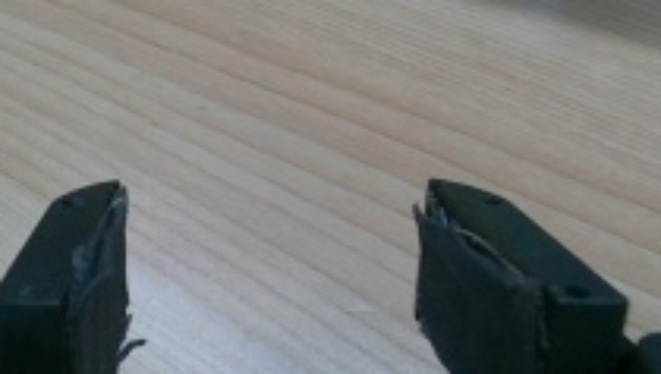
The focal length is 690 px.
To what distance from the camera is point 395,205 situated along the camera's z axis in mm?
171

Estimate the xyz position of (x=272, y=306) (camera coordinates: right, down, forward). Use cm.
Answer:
(-1.4, 2.7, 15.4)

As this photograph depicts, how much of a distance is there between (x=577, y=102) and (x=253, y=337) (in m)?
0.11

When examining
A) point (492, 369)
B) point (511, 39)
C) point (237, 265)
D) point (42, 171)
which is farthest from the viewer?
point (511, 39)

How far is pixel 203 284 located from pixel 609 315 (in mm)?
102

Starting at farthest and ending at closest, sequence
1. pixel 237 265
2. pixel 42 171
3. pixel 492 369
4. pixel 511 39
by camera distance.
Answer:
pixel 511 39 > pixel 42 171 > pixel 237 265 > pixel 492 369

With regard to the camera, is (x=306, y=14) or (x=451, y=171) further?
(x=306, y=14)

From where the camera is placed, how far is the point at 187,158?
182 millimetres

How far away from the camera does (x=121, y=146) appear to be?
0.19m

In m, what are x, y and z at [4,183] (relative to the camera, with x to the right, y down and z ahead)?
(-0.091, -0.001, 0.179)

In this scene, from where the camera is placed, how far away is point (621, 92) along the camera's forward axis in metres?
0.19

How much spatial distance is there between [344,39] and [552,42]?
0.06 metres

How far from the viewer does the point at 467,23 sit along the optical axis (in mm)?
213

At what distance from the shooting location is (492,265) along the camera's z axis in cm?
8.3

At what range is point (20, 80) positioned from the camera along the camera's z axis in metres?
0.20

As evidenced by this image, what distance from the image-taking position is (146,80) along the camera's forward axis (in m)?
0.20

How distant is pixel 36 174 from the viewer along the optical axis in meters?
0.18

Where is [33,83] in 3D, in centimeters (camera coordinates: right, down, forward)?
(-9.4, -3.3, 20.4)

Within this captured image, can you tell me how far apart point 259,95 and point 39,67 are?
0.07m

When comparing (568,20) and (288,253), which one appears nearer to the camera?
(288,253)

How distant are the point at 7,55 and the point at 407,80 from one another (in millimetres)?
129

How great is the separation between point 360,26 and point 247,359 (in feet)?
0.37

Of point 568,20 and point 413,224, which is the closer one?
point 413,224
